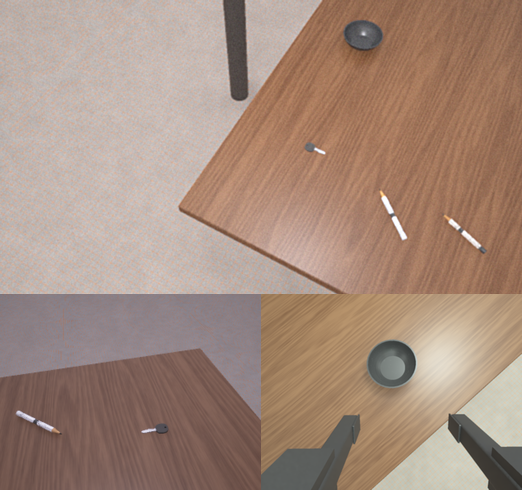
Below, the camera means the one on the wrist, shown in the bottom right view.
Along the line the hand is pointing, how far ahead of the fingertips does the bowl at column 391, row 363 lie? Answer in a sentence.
To be level with the bowl at column 391, row 363, the gripper must still advance 0.319 metres.

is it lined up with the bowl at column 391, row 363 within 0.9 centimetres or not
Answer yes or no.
no

